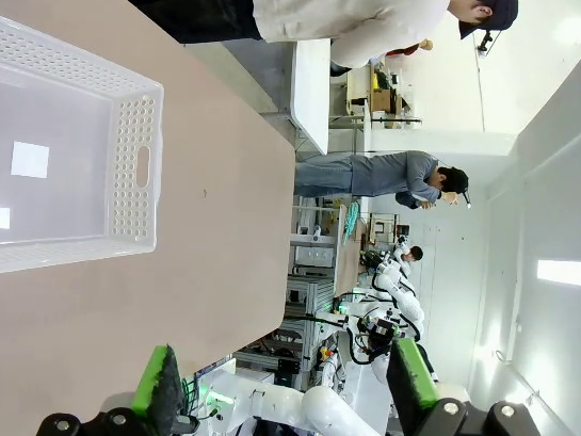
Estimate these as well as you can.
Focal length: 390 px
the basket at (136, 166) observed depth: 0.46 metres
the point at (502, 321) farther than the point at (312, 96) by: 2.42 metres
depth of the point at (238, 255): 0.86 metres
the point at (97, 274) distance from lens: 0.45 metres
the point at (341, 254) distance from lens: 2.62 metres
camera proximity the point at (253, 175) vs the point at (576, 278): The point at (253, 175)
